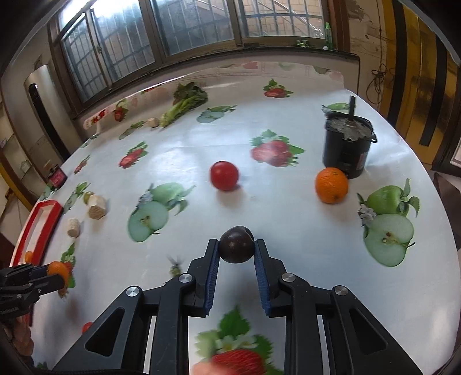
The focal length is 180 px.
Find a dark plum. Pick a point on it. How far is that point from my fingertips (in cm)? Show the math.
Where the fingertips would meet: at (236, 247), depth ~ 12.9 cm
Dark plum: at (236, 249), depth ~ 11.2 cm
Ahead = object depth - fingertip depth = 11.2 - 12.9 = -1.7 cm
Right of the fingertips ~ 0.0 cm
Down from the fingertips ~ -0.4 cm
Total distance = sqrt(ahead**2 + right**2 + down**2) = sqrt((-1.7)**2 + 0.0**2 + (-0.4)**2) = 1.7 cm
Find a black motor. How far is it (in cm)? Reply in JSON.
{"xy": [347, 144], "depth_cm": 14.8}
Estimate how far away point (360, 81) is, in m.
0.746
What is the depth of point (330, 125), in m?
0.159
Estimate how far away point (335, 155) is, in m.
0.171
